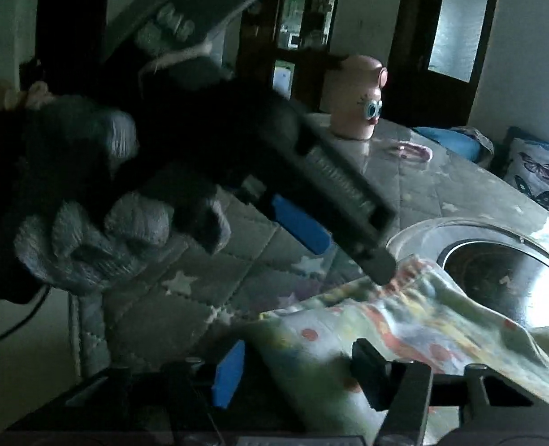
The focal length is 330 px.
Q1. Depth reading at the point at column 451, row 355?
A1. 16.2 centimetres

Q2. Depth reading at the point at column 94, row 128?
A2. 10.1 centimetres

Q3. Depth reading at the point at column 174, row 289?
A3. 21.3 centimetres

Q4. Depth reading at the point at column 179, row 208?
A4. 13.0 centimetres

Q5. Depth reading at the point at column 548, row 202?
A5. 114.6 centimetres

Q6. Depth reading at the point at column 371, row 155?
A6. 51.3 centimetres

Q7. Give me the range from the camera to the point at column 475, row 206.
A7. 40.4 centimetres

